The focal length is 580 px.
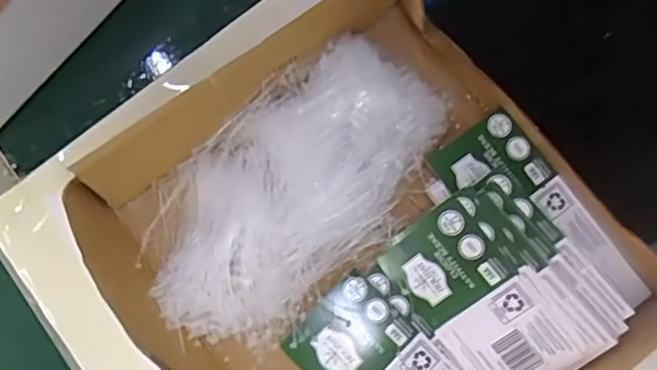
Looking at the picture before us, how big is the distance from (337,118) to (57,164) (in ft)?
0.703

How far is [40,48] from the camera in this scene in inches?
17.27

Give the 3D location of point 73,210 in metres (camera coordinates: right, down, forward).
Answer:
(-0.165, 0.016, 0.376)

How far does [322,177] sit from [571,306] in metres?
0.181

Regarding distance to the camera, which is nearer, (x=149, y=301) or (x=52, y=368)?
(x=149, y=301)

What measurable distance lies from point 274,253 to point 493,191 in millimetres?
151

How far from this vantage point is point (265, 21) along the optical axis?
1.547 feet

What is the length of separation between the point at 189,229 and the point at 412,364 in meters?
0.179

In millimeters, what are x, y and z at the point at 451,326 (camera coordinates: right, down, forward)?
(84, 97, 399)

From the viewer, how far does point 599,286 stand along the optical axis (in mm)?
379

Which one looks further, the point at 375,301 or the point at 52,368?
the point at 52,368

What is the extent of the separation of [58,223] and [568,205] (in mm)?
367

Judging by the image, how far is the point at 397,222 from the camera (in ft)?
1.344

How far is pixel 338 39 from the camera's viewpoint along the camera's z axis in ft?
1.362

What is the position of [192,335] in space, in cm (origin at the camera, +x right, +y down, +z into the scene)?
(-9.2, 10.1, 39.1)

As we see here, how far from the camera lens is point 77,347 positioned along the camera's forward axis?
0.402m

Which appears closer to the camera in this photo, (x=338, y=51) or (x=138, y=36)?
(x=338, y=51)

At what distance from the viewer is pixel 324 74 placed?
41.3 centimetres

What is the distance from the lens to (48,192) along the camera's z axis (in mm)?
432

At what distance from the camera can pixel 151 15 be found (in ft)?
1.528

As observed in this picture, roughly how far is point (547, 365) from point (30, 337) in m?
0.400
